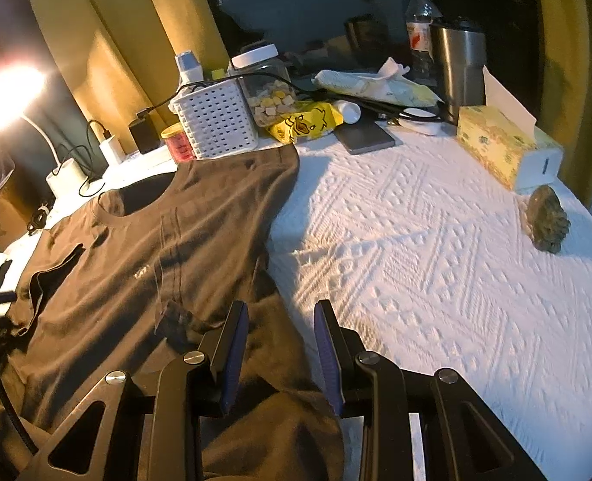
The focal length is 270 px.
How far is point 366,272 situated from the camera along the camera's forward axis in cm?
19.2

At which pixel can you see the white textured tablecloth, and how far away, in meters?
(435,258), 0.185 meters

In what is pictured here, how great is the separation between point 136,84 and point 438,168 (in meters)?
0.49

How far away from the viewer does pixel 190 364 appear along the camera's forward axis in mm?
70

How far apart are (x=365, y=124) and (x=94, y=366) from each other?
0.43 metres

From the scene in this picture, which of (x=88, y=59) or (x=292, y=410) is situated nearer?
(x=292, y=410)

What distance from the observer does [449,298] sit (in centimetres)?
15.9

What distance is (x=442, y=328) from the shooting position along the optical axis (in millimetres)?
147

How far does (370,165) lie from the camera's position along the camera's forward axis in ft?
0.94

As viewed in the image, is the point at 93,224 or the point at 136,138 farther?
the point at 136,138

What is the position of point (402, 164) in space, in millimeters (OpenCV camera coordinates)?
(121, -85, 274)

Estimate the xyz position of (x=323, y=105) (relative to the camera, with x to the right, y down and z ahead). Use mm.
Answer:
(40, -189, 338)

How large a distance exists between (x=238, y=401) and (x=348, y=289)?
0.11 meters

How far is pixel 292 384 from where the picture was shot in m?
0.13

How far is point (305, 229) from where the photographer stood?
0.777ft

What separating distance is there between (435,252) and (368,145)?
177 millimetres

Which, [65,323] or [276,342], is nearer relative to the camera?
[276,342]

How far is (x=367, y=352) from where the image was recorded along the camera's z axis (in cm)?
8.0
